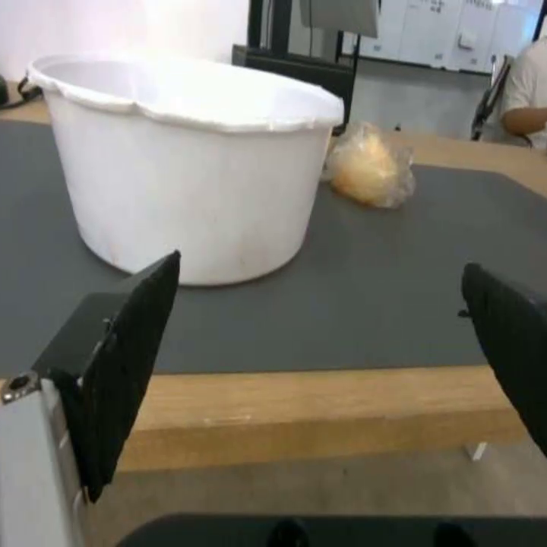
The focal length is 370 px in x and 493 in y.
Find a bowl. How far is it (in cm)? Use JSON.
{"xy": [193, 191], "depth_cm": 21.5}
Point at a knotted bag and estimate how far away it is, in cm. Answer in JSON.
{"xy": [371, 167], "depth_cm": 39.6}
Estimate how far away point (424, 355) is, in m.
0.230
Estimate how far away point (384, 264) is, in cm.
31.2
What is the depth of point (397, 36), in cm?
271.7
